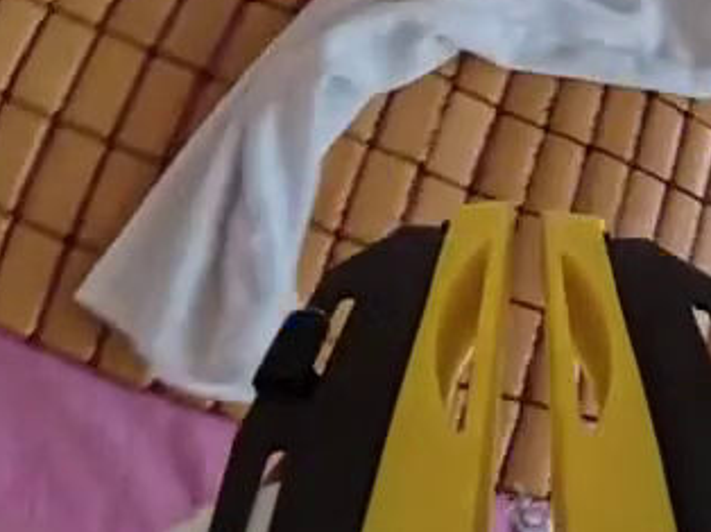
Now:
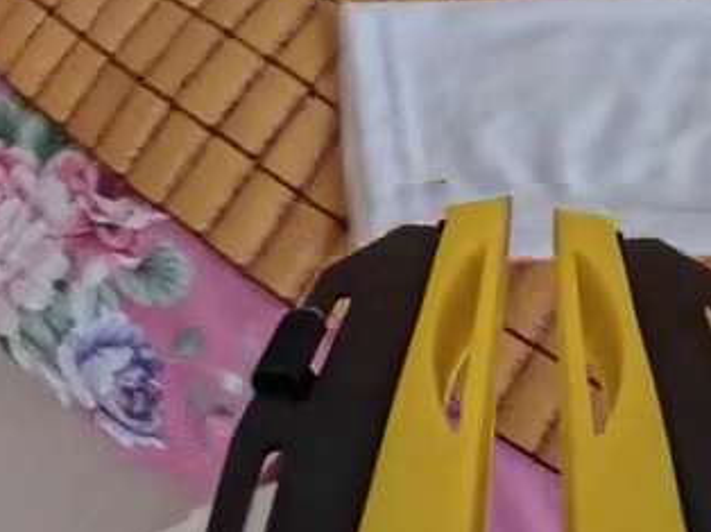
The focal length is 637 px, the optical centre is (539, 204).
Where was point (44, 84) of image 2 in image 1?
out of view
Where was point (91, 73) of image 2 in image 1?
out of view
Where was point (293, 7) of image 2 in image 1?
out of view
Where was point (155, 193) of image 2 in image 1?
out of view
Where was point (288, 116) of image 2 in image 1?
out of view
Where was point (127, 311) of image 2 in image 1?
out of view
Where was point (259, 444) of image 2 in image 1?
on the gripper
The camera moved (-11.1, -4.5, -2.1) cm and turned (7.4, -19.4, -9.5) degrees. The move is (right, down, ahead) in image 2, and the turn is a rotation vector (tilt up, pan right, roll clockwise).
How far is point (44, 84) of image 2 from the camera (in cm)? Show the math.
In image 1: out of view, so can't triangulate
Depth ≈ 26.7 cm
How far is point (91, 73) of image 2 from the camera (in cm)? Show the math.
In image 1: out of view, so can't triangulate
Depth ≈ 27.2 cm
